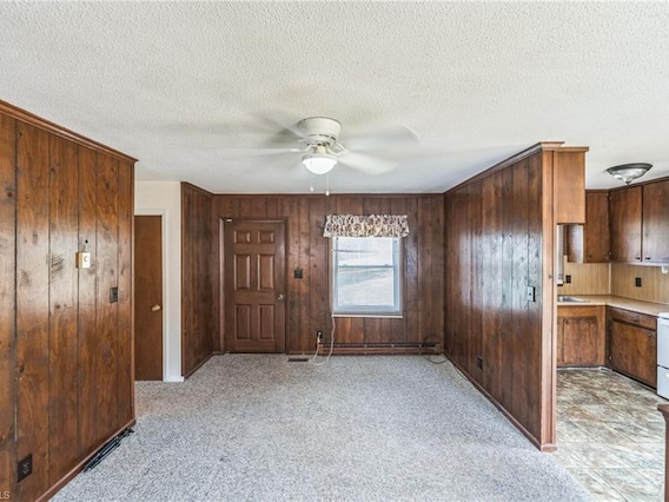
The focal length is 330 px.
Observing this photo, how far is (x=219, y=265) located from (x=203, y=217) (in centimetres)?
75

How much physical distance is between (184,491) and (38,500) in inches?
33.0

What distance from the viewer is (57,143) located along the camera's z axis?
86.9 inches

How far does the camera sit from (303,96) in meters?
1.69

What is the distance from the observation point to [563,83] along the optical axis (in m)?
1.56

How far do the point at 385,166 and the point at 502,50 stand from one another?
6.39 feet

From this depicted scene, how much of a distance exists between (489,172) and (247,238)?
3349 mm

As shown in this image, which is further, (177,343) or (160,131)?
(177,343)

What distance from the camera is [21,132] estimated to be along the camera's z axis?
1955mm

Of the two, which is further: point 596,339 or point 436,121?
point 596,339

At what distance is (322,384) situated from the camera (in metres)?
3.87

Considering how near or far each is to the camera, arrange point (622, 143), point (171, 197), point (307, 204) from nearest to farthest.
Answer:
point (622, 143)
point (171, 197)
point (307, 204)

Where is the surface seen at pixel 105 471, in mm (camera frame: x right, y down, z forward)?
(-1608, 1550, 2358)

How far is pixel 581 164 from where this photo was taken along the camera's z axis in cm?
256

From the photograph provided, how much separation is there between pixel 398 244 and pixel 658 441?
3.30m

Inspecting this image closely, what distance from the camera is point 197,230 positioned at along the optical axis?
4.46 metres

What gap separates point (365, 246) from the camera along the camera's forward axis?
5.04 m

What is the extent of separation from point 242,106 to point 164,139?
0.95 metres

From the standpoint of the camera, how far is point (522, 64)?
4.60 ft

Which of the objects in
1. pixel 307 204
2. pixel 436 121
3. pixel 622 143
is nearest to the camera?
pixel 436 121

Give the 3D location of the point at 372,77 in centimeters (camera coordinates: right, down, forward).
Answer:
(17, -79, 151)

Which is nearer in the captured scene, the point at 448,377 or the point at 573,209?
the point at 573,209

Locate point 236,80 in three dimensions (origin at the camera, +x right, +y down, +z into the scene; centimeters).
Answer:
(-45, -78, 154)
